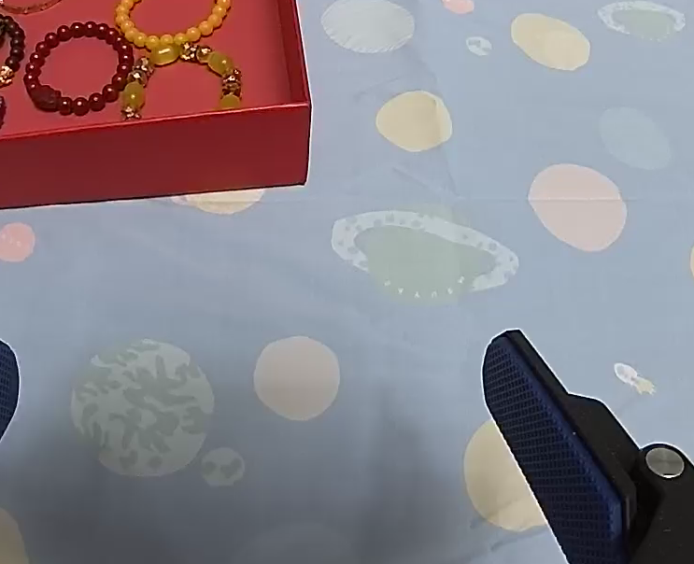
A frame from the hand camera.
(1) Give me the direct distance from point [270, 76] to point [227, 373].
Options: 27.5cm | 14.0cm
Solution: 14.0cm
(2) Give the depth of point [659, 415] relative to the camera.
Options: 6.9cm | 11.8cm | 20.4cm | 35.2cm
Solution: 20.4cm
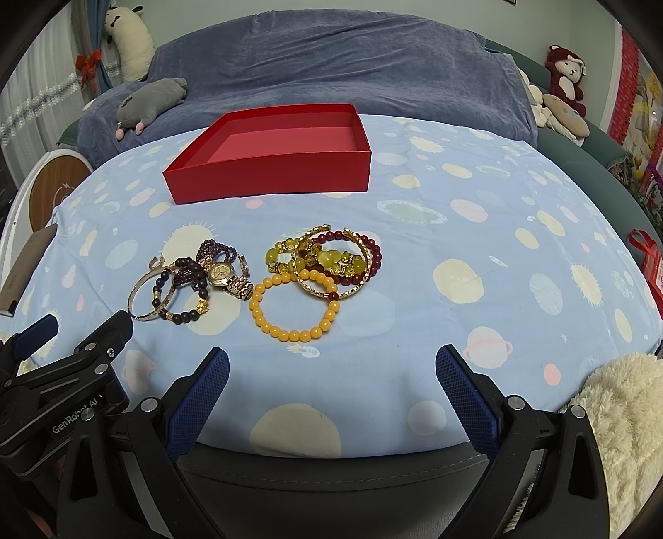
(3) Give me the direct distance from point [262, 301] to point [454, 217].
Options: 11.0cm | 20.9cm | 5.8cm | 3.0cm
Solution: 20.9cm
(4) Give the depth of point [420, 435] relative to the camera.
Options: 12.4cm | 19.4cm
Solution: 12.4cm
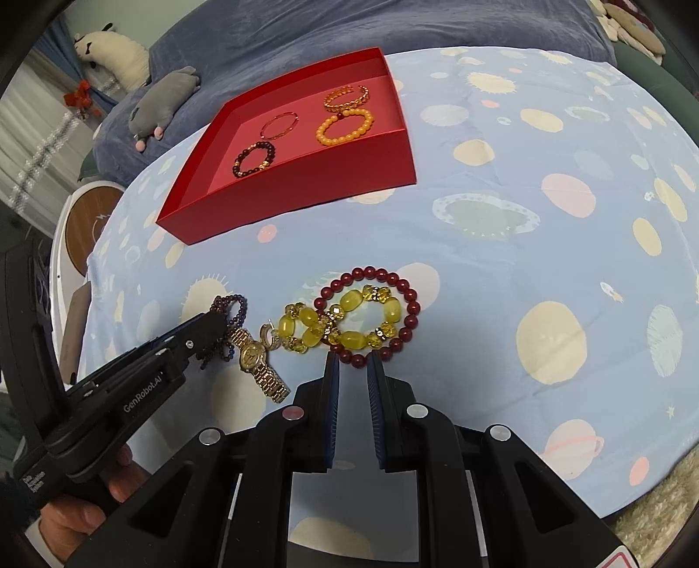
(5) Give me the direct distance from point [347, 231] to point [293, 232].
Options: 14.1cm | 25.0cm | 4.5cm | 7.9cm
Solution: 4.5cm
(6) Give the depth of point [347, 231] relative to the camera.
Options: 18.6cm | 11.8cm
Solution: 18.6cm
